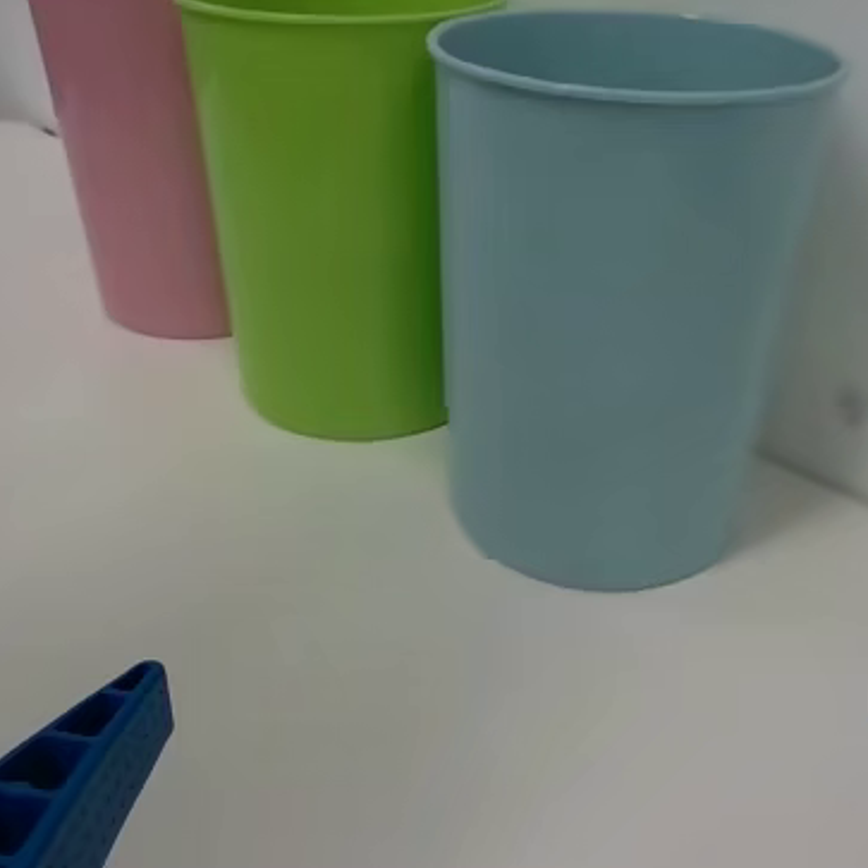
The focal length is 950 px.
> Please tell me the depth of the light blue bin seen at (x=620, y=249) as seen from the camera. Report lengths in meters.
The camera is 0.339 meters from the light blue bin seen at (x=620, y=249).
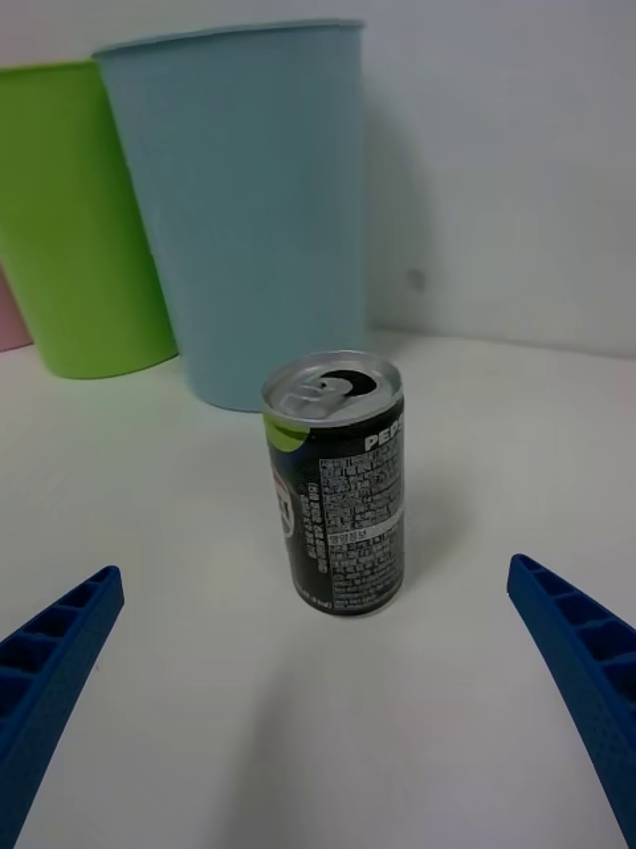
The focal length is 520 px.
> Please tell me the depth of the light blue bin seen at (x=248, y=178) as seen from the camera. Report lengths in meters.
The camera is 0.290 meters from the light blue bin seen at (x=248, y=178).
